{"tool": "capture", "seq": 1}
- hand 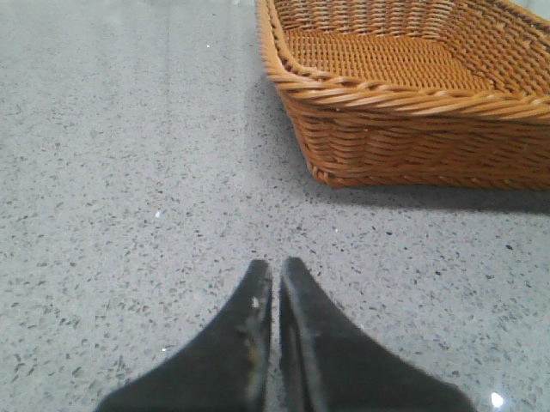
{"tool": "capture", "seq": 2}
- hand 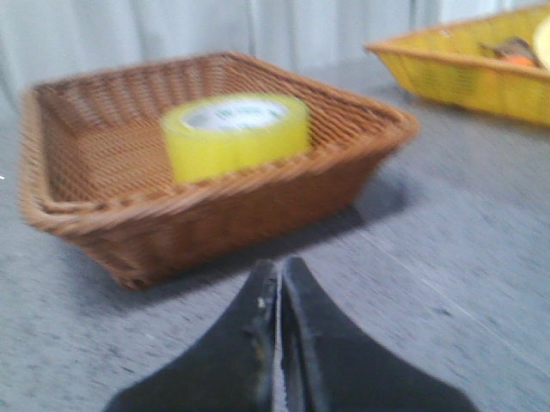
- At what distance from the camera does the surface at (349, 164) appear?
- 249 millimeters
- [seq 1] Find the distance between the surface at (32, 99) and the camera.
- 291 millimeters
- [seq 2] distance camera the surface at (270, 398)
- 50 millimeters
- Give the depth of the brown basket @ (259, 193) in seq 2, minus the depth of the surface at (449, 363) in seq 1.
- 73 millimeters
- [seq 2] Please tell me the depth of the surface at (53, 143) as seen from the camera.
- 321 millimeters
